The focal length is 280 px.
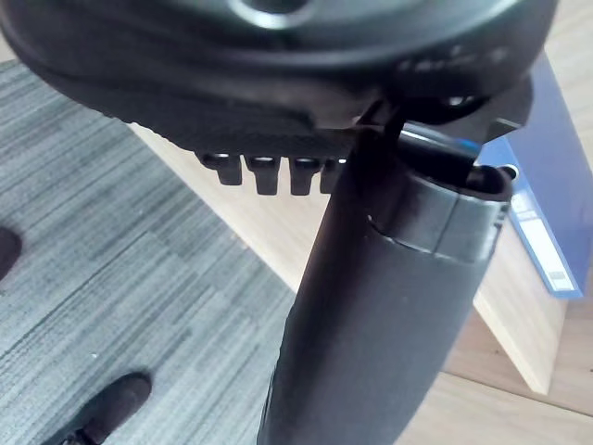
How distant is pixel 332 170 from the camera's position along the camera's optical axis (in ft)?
0.388

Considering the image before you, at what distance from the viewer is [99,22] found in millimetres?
34

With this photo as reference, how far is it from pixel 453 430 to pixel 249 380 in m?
0.409

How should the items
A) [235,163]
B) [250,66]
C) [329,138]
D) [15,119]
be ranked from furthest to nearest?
[15,119]
[235,163]
[329,138]
[250,66]

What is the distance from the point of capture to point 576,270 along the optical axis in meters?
0.369

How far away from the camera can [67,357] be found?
1.526 ft

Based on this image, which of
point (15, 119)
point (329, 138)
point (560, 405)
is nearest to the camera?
point (329, 138)

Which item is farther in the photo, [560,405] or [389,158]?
[560,405]

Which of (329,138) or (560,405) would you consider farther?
(560,405)

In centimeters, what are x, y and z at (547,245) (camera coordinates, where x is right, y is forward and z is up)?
(30.9, 35.5, -1.2)

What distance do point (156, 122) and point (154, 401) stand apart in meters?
0.632

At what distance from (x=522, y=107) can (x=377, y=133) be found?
3.5 cm

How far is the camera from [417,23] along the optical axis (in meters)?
0.035

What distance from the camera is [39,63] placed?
0.133 ft

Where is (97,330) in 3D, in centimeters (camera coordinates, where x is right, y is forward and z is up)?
(-37.1, 49.2, -16.7)

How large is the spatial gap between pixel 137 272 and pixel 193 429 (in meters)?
0.334

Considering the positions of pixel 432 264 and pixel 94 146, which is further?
pixel 94 146

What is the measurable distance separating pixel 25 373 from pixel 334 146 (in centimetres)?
63.1

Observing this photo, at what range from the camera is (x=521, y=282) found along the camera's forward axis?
364 mm

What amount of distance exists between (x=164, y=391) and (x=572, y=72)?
2.830 ft

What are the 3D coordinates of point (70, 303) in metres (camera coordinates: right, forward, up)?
(-0.406, 0.476, -0.116)

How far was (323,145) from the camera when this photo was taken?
7.4cm

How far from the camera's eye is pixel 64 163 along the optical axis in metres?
0.491
